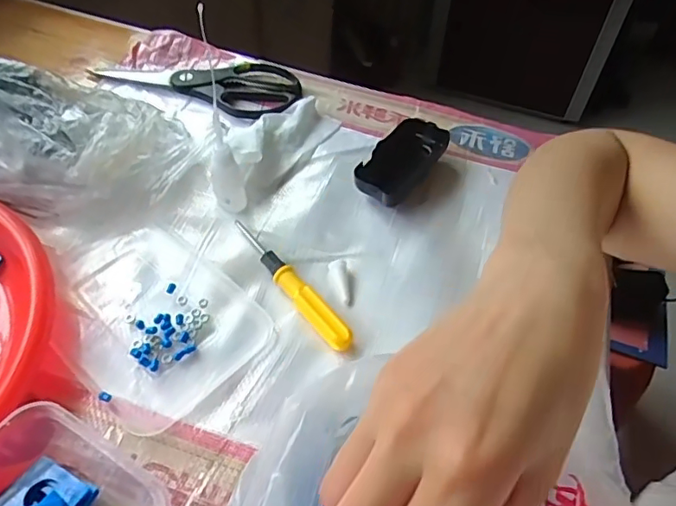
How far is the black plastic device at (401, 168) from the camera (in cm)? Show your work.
Edge pixels: (434, 123), (368, 196)
True span across the view ~ 9.4 cm
Span in pixels = sqrt((434 - 368)**2 + (196 - 123)**2) = 98 px
Focal length ~ 540 px
Depth = focal length * true span / span in pixels = 540 * 9.4 / 98 = 51.8 cm
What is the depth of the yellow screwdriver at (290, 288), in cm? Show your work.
Edge pixels: (236, 219), (350, 349)
True span across the view ~ 13.3 cm
Span in pixels = sqrt((350 - 236)**2 + (349 - 219)**2) = 173 px
Depth = focal length * true span / span in pixels = 540 * 13.3 / 173 = 41.5 cm
